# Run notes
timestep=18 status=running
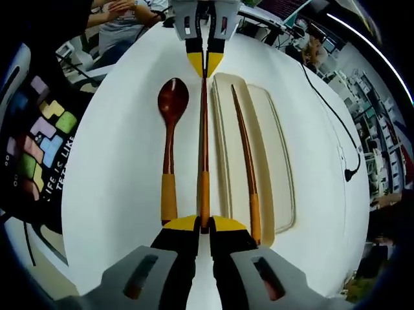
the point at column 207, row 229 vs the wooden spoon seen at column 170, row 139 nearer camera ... The point at column 207, row 229.
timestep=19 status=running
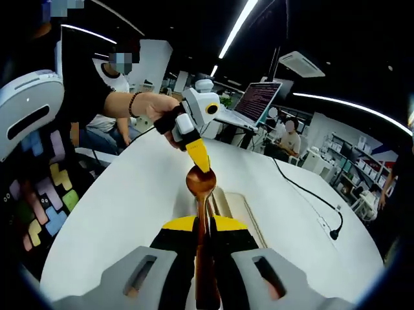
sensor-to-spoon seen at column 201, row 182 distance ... 18 centimeters.
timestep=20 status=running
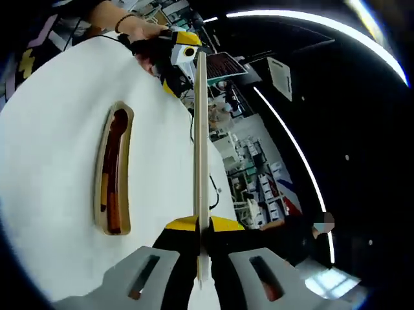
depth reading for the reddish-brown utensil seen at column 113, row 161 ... 19 centimeters.
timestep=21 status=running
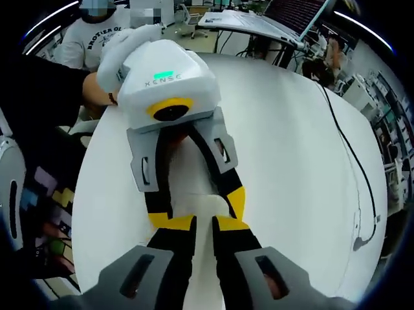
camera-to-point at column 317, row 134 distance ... 22 centimeters.
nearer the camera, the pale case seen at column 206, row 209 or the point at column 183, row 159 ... The pale case seen at column 206, row 209.
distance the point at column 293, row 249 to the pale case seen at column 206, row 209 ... 15 centimeters.
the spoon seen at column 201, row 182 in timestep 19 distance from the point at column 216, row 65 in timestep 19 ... 551 centimeters.
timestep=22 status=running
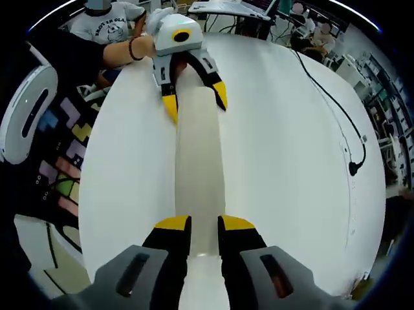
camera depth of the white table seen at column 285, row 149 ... 20 centimeters.
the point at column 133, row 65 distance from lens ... 28 centimeters.
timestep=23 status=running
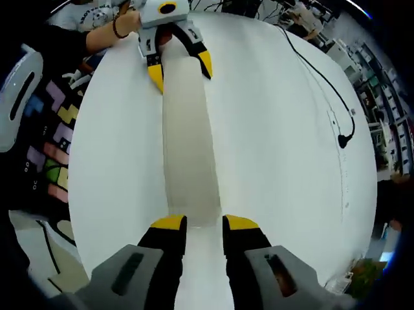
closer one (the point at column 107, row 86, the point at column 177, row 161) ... The point at column 177, row 161.
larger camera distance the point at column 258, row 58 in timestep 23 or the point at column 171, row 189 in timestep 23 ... The point at column 258, row 58 in timestep 23.
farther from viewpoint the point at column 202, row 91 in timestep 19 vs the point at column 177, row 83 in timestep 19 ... The point at column 177, row 83 in timestep 19.
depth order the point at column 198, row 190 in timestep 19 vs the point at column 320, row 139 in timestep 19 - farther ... The point at column 320, row 139 in timestep 19.
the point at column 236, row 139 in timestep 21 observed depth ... 20 centimeters.
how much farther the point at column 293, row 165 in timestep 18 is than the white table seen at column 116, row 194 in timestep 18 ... 6 centimeters.
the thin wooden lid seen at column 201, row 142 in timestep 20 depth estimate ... 11 centimeters.
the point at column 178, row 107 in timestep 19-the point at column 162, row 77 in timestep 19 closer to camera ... The point at column 178, row 107 in timestep 19.
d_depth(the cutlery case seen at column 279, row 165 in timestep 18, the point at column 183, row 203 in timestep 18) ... 4 centimeters.
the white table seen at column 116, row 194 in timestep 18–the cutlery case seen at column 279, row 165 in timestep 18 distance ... 21 centimeters.
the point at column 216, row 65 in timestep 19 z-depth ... 445 centimeters.
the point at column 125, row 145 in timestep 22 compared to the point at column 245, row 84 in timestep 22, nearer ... The point at column 125, row 145 in timestep 22.
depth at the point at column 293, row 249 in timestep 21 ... 13 centimeters.
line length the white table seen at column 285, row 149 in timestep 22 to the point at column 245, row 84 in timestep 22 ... 15 centimeters.
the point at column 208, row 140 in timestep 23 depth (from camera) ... 16 centimeters.
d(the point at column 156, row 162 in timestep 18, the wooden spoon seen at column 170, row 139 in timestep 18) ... 3 centimeters.
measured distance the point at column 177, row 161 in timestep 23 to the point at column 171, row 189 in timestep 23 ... 3 centimeters.
